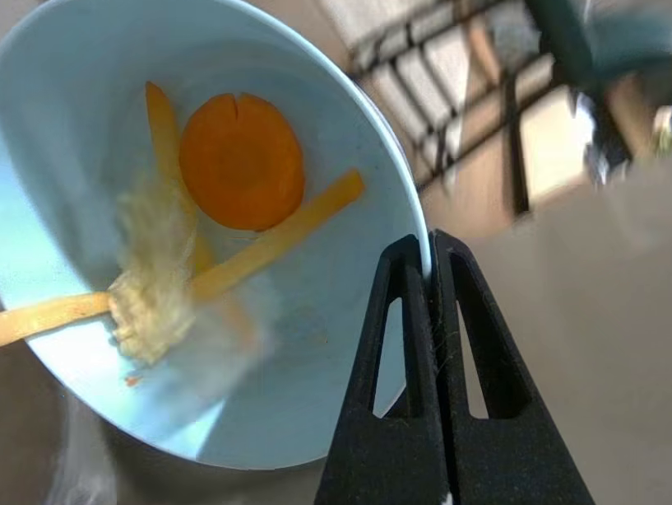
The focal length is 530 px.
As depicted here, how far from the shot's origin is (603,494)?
38.6 cm

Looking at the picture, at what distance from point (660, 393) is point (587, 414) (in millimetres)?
63

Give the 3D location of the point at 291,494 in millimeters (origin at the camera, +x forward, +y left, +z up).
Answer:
(618, 52, -284)

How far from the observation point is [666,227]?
0.547 m

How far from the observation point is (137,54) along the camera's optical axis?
15.4 cm

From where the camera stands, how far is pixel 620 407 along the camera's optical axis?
0.429 m

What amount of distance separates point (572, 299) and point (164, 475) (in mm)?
478

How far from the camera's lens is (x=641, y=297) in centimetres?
50.1

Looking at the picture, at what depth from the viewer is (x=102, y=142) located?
176 mm

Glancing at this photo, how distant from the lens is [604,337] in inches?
19.53

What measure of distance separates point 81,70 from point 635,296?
1.712 ft

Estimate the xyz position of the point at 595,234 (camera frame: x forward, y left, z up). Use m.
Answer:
(0.617, -0.315, 0.022)

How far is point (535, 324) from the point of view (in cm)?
56.9

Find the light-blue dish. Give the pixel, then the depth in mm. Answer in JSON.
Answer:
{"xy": [101, 122], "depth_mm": 171}
